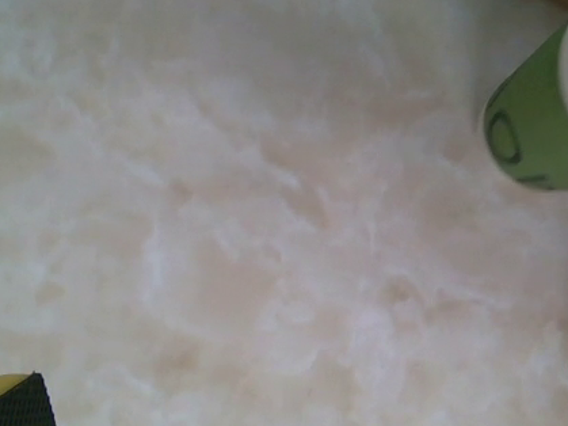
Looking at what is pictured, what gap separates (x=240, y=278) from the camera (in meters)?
0.268

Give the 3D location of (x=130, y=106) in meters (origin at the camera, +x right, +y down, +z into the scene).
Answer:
(-0.077, -0.054, 0.271)

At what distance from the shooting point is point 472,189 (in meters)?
0.283

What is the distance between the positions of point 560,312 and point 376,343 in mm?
104

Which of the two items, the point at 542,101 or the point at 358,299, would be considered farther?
the point at 358,299

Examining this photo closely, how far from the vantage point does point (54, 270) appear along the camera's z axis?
26.0 cm

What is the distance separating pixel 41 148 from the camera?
265 millimetres

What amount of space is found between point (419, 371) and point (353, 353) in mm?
36

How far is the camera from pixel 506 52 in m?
0.293

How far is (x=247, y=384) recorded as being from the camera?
263 millimetres

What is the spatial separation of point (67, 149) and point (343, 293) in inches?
6.10

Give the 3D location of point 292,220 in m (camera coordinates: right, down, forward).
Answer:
(0.004, 0.004, 0.273)

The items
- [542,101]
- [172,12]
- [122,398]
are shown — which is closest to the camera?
[542,101]

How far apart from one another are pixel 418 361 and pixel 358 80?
150 mm

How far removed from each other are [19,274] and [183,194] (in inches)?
3.38

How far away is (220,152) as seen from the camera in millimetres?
273

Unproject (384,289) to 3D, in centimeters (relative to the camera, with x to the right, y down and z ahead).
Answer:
(5.2, 3.9, 27.4)

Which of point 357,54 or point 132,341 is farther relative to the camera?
point 357,54

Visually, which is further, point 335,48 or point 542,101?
point 335,48

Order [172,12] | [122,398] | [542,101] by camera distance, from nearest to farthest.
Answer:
[542,101] → [122,398] → [172,12]

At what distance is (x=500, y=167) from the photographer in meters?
0.268

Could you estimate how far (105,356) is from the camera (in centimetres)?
25.8

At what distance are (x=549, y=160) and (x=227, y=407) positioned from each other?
188 millimetres
